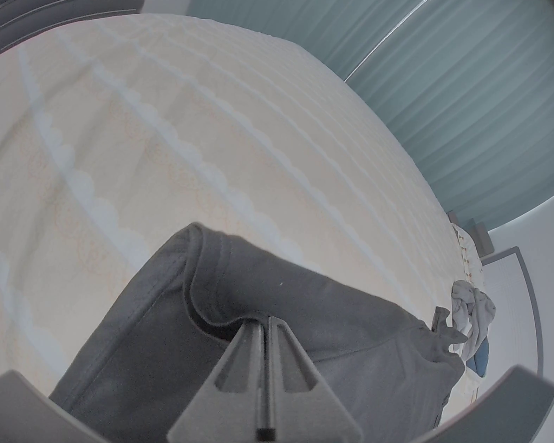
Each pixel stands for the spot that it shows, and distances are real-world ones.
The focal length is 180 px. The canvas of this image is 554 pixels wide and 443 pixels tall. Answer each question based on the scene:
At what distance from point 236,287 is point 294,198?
10.0 cm

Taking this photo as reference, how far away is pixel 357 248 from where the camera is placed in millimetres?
196

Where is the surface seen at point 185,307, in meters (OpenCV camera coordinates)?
(-0.049, 0.046, 0.084)

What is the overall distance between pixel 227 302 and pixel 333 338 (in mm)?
92

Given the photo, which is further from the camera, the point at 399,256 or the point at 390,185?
the point at 390,185

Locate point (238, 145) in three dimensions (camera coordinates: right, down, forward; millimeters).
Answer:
(-35, -71, 160)

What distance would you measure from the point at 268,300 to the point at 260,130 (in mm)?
169

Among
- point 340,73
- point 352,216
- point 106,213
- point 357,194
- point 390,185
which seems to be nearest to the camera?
point 106,213

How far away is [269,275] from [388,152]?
57.6 centimetres

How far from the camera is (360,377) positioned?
125mm

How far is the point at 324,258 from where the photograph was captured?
16.2 cm

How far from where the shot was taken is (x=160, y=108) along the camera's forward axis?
0.128 meters

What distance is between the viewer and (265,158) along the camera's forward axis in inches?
6.76

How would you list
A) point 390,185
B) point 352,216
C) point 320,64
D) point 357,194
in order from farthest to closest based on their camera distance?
1. point 320,64
2. point 390,185
3. point 357,194
4. point 352,216

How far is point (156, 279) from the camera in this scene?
3.21 inches

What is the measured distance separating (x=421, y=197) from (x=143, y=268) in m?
0.776

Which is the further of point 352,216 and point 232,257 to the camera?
point 352,216

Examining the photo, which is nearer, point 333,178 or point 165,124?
point 165,124

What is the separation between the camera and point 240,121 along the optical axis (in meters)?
0.176

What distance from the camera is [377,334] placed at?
156 mm

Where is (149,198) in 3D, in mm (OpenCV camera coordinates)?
(-81, -15, 100)

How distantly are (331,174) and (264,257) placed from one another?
0.157m

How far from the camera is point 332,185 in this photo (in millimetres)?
219
